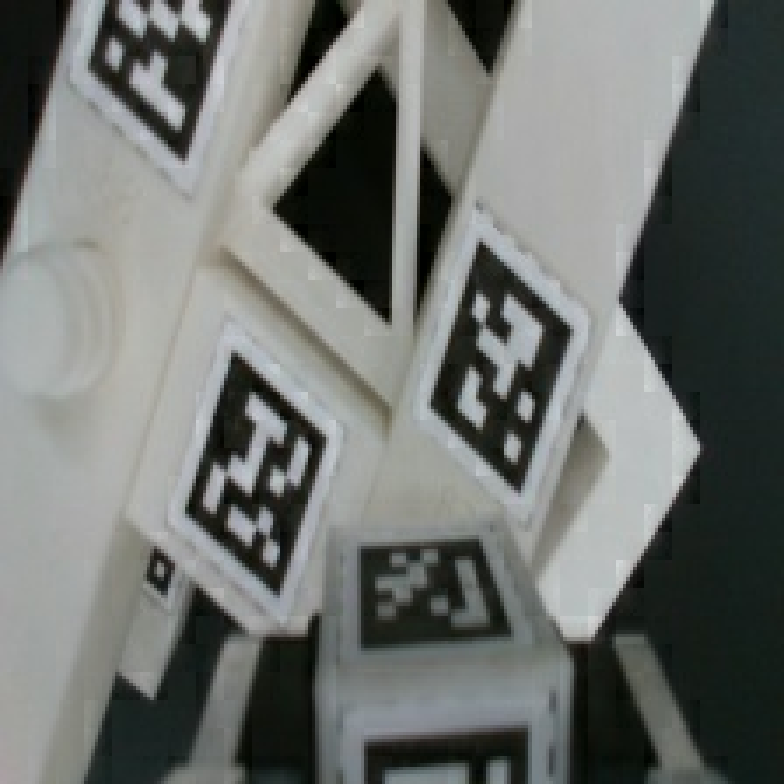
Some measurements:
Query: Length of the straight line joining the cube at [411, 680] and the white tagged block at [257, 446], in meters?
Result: 0.054 m
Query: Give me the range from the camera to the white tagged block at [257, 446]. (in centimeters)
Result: 10.8 cm
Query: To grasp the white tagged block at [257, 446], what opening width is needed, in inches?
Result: 1.6 in
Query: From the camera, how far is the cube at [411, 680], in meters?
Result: 0.064 m
